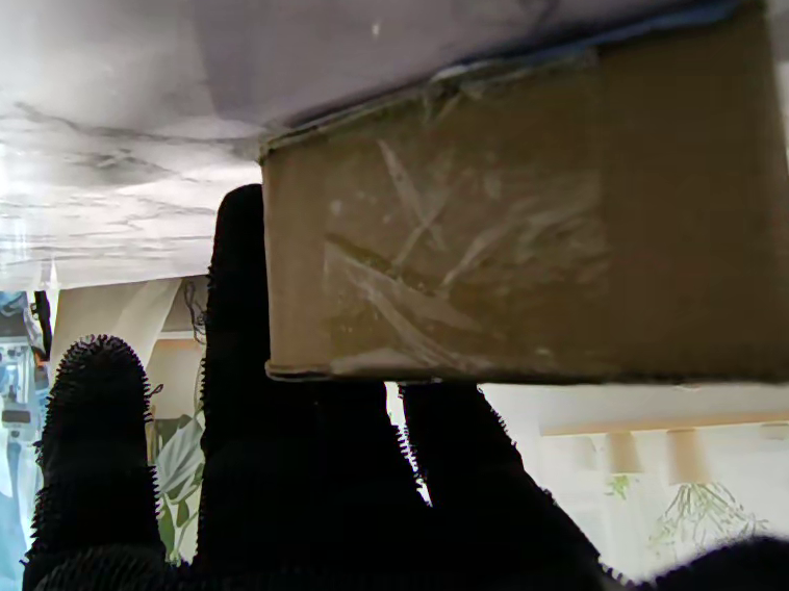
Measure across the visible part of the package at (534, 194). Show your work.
True size: about 4.0 cm
Opposite edges: (530, 57), (540, 381)
Size in pixels = sqrt((540 - 530)^2 + (381 - 57)^2) = 324 px
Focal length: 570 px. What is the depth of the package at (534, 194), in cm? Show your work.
Distance = focal length * true size / size in pixels = 570 * 4.0 / 324 = 7.0 cm
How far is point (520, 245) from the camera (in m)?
0.07
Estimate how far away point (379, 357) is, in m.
0.08
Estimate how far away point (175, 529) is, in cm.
57.8
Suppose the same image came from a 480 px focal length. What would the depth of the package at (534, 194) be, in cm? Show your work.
Distance = focal length * true size / size in pixels = 480 * 4.0 / 324 = 5.9 cm
